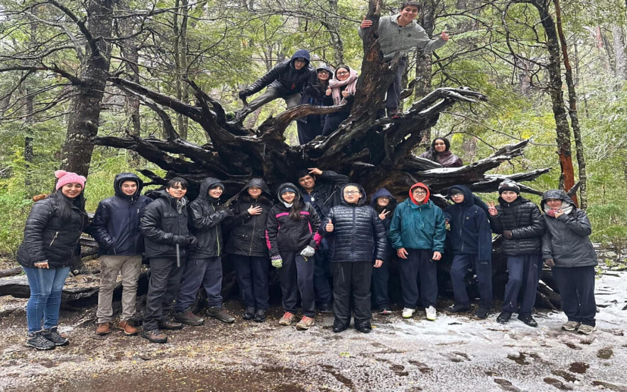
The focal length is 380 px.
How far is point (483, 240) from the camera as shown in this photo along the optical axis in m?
5.80

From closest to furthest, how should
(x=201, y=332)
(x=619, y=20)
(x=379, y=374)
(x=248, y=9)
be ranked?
(x=379, y=374), (x=201, y=332), (x=619, y=20), (x=248, y=9)

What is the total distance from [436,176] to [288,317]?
3.61 meters

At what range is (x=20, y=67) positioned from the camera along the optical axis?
594 cm

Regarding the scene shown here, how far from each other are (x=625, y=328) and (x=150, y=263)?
656cm

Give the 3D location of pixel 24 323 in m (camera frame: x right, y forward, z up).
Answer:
(-4.16, 5.49, -1.83)

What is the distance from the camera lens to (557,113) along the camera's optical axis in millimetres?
7875

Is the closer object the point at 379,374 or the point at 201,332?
the point at 379,374

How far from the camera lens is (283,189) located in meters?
5.73

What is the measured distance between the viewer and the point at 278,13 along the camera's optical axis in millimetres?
10195

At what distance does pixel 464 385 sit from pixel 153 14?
7143 millimetres

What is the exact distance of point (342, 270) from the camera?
5.22 m

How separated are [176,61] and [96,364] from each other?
23.7 ft

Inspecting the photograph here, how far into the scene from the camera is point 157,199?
5160 mm

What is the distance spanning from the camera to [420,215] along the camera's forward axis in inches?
233

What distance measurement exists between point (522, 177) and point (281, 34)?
8.85 m

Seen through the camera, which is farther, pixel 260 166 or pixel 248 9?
pixel 248 9

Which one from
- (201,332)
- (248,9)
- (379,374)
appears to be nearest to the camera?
(379,374)

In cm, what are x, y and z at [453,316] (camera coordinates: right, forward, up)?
(215, 589, -185)

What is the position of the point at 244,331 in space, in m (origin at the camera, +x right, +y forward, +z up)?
(-0.95, 5.22, -1.85)

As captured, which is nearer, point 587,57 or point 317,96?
point 317,96

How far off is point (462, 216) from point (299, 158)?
2.93 metres

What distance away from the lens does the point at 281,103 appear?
2031 centimetres
